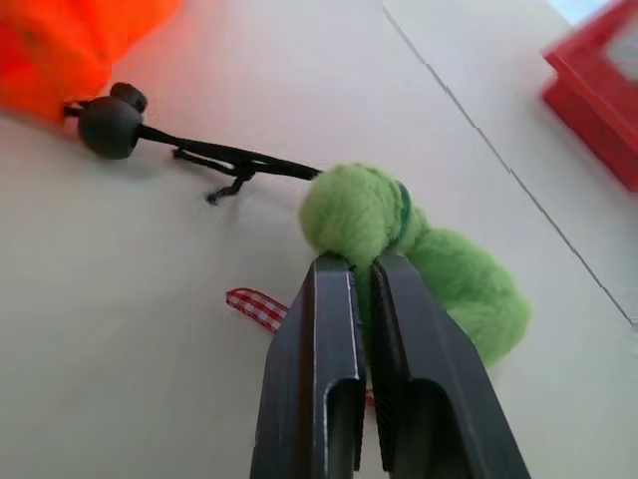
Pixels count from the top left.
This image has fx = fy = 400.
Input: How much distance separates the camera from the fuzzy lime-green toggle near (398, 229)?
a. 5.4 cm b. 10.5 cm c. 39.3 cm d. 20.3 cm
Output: b.
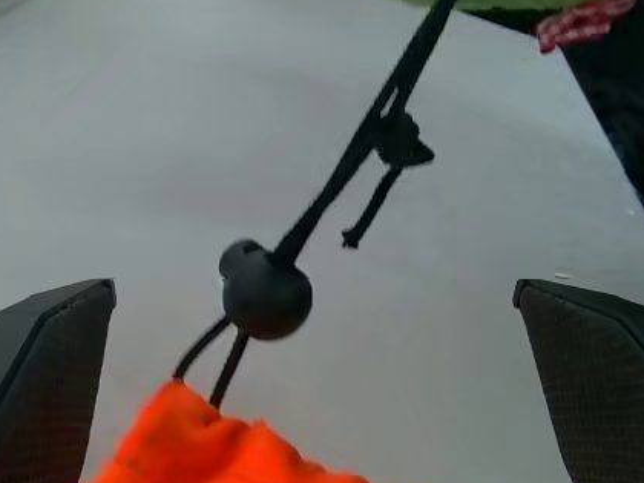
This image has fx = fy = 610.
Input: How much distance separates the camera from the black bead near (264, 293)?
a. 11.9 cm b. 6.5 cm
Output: a.
